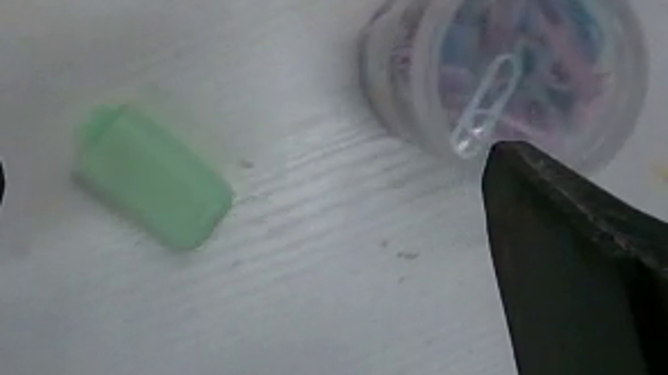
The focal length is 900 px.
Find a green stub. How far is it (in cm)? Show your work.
Position in the image: (132, 162)
Edge pixels: (83, 123), (212, 226)
Apparent size = sqrt((212 - 83)^2 + (226 - 123)^2) = 165 px
True size ≈ 4.5 cm
Depth = focal length * true size / apparent size = 900 * 4.5 / 165 = 24.5 cm
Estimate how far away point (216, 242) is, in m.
0.26
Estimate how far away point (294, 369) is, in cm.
26.3
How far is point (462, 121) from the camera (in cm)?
21.5
